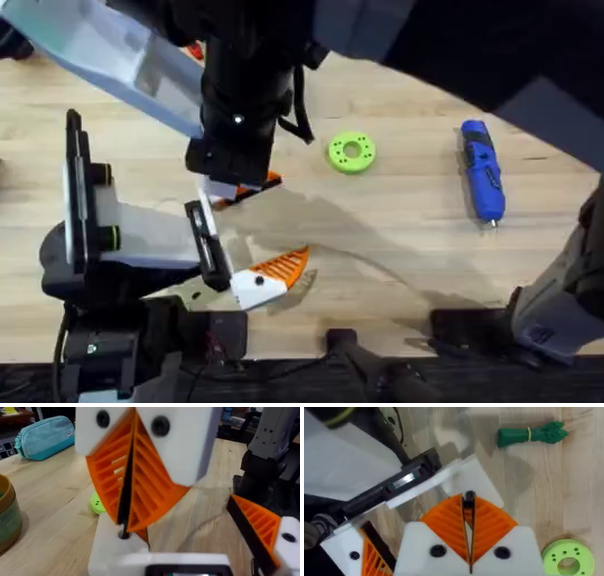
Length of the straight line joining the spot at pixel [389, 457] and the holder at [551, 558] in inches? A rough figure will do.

13

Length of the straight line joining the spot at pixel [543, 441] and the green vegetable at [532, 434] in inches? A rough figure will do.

1

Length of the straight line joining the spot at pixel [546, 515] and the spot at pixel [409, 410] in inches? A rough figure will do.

11

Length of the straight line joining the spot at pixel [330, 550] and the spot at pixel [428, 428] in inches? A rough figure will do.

9

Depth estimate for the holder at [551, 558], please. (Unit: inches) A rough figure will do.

15

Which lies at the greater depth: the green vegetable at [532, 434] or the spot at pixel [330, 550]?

green vegetable at [532, 434]

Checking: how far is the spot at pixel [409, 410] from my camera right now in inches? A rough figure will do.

14

